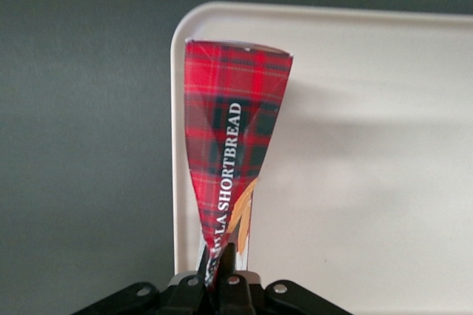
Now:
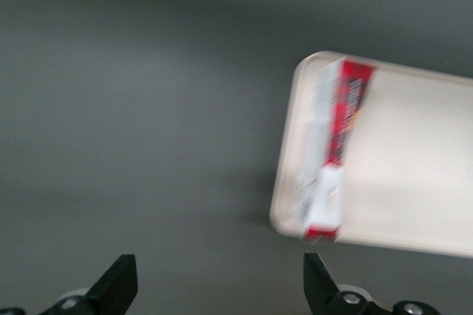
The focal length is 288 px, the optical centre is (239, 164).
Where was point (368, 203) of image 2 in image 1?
[346, 257]
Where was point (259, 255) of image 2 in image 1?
out of view
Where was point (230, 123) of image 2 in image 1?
[78, 152]
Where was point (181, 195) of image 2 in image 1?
[25, 279]
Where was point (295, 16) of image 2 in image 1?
out of view
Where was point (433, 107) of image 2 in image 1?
[453, 78]
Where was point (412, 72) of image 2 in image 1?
[409, 13]
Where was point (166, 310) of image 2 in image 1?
out of view
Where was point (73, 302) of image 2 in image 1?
on the gripper
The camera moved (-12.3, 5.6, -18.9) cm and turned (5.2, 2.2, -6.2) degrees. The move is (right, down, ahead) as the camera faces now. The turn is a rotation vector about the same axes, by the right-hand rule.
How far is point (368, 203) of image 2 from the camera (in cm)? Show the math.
Same point in image 1: (346, 257)
Lens distortion: small
Corrected for the turn = (346, 257) rotated by (-5.2, -2.2, 6.2) degrees = (325, 296)
Shift in y = 296 − 203 = 93 px
Pixels from centre = 296 − 164 = 132 px
Depth = (focal length × move down − pixels from centre × move ahead) ÷ shift = (288 × 5.6 − 132 × (-18.9)) ÷ 93 = (1612.8 − (-2494.8)) ÷ 93 = 4107.6 ÷ 93 = 44.2 cm
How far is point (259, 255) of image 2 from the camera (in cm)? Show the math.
Same point in image 1: out of view, so can't triangulate
Depth ≈ 44.4 cm
